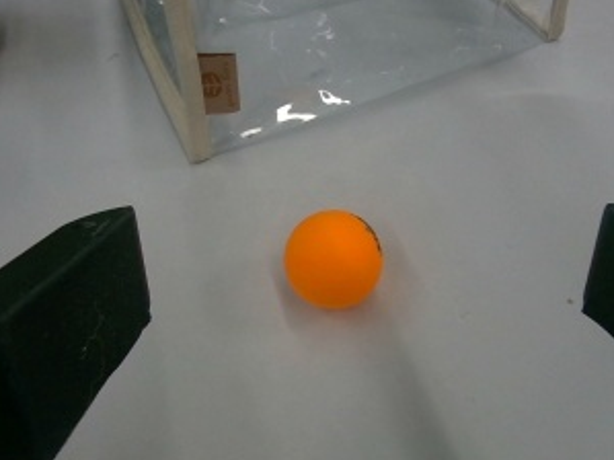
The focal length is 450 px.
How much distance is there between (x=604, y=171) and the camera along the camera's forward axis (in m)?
0.22

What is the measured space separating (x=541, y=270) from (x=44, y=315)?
193 millimetres

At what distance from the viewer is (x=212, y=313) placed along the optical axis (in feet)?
0.65

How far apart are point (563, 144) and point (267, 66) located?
18.6 centimetres

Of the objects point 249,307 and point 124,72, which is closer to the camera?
point 249,307

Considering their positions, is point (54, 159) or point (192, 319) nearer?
point (192, 319)

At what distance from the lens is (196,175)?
24.3cm

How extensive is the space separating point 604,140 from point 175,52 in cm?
22.6

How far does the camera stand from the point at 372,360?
0.585 feet

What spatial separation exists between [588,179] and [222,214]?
0.614 feet

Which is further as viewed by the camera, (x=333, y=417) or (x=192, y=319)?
(x=192, y=319)

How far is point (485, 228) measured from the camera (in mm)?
208

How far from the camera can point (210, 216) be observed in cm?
22.6

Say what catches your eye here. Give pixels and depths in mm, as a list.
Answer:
- ball (333, 257): 166 mm

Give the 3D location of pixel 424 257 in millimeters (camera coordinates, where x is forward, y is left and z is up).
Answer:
(203, -54, -13)

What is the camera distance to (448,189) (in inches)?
8.80

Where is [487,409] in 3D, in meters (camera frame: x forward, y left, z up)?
(0.164, -0.068, -0.068)

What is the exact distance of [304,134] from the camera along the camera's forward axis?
0.25 metres
